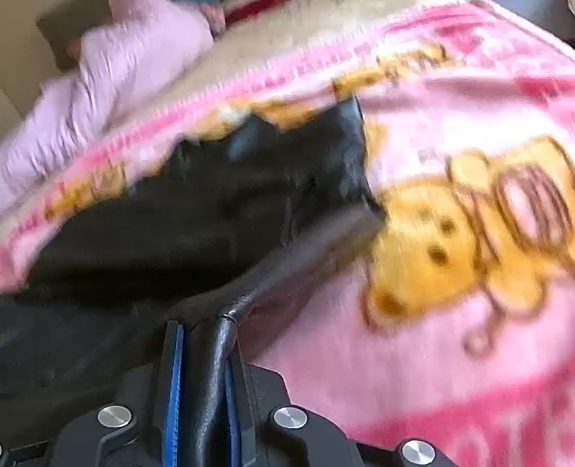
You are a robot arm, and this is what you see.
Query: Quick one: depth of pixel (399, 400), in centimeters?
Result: 22.5 cm
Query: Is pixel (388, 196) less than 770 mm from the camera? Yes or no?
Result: yes
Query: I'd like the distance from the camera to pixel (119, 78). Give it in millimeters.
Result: 1094 mm
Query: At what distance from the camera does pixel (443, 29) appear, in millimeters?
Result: 645 mm
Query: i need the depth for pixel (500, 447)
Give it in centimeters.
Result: 18.0 cm
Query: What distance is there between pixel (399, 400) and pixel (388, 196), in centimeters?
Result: 18.7 cm
